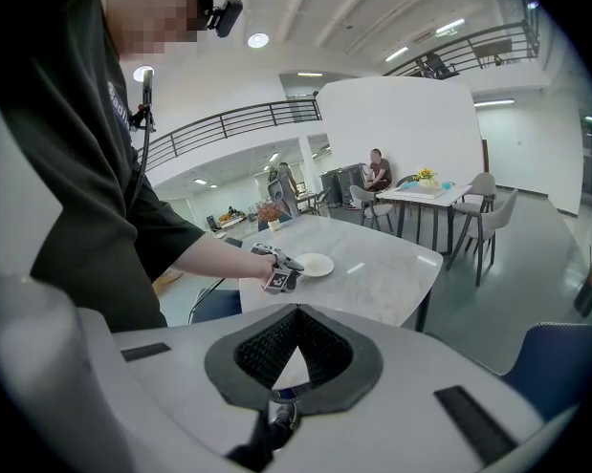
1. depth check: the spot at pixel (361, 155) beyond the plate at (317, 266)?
Yes
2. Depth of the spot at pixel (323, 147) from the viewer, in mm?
5548 mm or so.
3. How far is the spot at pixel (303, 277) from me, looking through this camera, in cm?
Its depth is about 51.0 cm.
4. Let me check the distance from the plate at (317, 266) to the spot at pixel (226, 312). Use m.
0.358 m or so.
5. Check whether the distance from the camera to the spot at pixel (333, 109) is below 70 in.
No
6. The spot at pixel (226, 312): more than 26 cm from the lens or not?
Yes
